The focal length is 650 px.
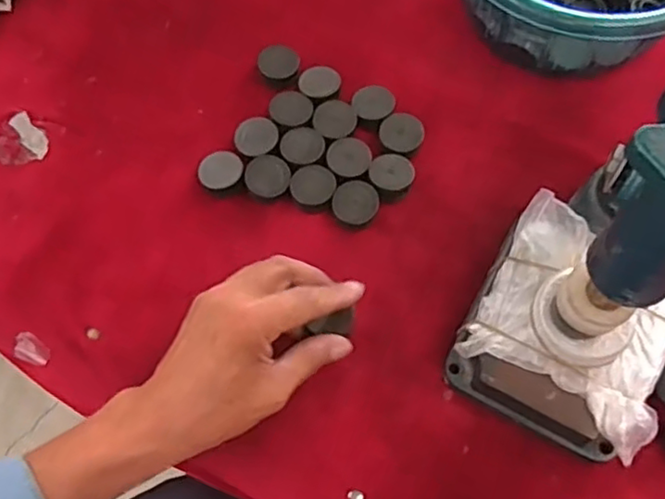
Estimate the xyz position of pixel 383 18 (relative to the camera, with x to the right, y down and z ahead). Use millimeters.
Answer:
(43, -197, 560)

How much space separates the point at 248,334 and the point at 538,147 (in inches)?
10.88

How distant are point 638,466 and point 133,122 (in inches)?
16.90

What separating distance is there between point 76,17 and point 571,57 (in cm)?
40.3

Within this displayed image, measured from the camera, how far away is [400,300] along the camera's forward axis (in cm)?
45.4

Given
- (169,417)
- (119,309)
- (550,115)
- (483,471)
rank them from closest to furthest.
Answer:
(169,417) < (483,471) < (119,309) < (550,115)

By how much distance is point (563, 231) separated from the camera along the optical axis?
0.427 metres

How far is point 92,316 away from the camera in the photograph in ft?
1.456

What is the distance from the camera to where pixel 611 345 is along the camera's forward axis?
38.8 cm

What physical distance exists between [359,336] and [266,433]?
90 millimetres

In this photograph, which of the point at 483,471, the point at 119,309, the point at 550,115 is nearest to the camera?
the point at 483,471

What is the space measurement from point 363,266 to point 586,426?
17.6 cm

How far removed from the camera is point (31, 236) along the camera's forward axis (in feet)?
1.549

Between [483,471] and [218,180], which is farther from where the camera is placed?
[218,180]

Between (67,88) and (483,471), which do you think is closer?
(483,471)

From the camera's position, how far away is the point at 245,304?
0.356 meters

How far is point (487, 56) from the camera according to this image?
0.533 metres

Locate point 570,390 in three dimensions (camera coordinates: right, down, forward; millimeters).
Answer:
(142, 84, 390)

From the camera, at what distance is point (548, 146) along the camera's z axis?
1.628ft

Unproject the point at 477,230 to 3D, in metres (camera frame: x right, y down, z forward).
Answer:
(0.105, -0.013, 0.476)

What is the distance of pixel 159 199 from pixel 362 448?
23.4 centimetres

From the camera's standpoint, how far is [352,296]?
408 millimetres

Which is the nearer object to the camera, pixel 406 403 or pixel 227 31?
pixel 406 403
